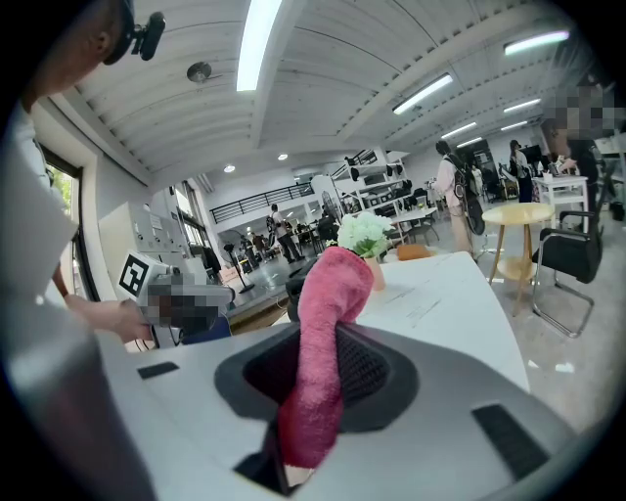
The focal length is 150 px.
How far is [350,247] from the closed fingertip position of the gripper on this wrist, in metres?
0.347

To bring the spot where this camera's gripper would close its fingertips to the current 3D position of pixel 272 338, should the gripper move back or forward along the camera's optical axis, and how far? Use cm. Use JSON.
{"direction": "back", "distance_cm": 3.1}

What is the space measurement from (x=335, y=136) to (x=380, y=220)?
11.921 ft

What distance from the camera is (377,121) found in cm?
273.5

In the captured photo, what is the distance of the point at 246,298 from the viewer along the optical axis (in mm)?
2636

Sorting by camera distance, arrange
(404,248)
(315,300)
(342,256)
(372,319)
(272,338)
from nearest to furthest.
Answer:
(272,338) → (315,300) → (342,256) → (372,319) → (404,248)

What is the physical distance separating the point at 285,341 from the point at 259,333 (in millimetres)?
16

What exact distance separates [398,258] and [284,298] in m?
1.733

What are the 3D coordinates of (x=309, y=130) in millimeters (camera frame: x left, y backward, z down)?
(181, -2510, -2376)

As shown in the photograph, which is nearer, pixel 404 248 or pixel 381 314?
pixel 381 314

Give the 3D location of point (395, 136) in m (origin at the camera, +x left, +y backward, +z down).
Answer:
(-2.309, -3.501, -3.361)

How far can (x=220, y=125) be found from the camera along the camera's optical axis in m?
1.508

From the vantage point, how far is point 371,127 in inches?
116.37

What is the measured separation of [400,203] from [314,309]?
11.893 feet

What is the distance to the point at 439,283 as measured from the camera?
396mm

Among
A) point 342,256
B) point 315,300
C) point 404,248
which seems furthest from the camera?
point 404,248

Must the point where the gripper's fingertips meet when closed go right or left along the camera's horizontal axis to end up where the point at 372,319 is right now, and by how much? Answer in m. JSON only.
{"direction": "right", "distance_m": 0.162}

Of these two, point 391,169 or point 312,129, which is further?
point 391,169

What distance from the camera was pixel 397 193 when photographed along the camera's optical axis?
321.7 cm

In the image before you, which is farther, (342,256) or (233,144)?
(233,144)

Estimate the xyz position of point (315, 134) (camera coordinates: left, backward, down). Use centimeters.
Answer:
(6.7, -270.9, -244.7)

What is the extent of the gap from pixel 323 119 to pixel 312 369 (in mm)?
3349

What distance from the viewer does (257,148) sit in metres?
2.217

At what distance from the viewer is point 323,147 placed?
2910 mm

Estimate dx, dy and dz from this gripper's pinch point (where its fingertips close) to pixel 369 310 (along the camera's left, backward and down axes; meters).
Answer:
(-0.167, -0.327, 0.144)

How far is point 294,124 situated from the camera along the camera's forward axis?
218.9 cm

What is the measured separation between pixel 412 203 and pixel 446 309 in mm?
3881
